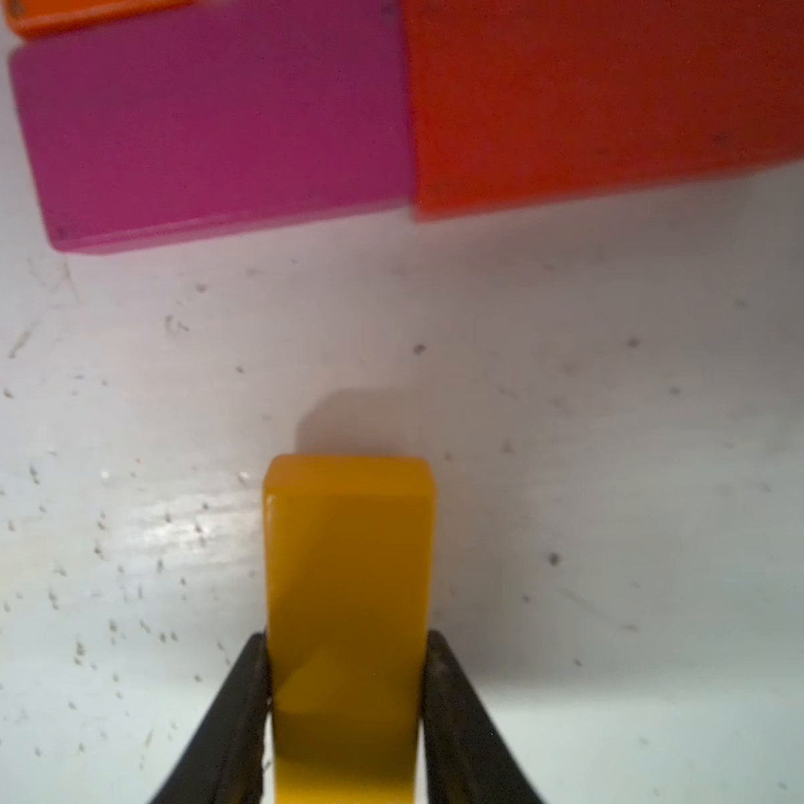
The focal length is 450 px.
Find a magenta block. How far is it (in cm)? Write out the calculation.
Location: (218, 115)
Endpoints: (27, 146), (406, 86)
Span in the image = sqrt((406 - 27)**2 + (146 - 86)**2) = 384 px
Actual span ~ 6.0 cm
Distance = focal length * actual span / span in the image = 450 * 6.0 / 384 = 7.0 cm
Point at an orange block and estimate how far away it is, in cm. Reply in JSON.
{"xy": [567, 98], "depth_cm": 6.5}
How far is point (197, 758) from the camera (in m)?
0.065
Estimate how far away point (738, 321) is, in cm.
8.1
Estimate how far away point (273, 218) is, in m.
0.073
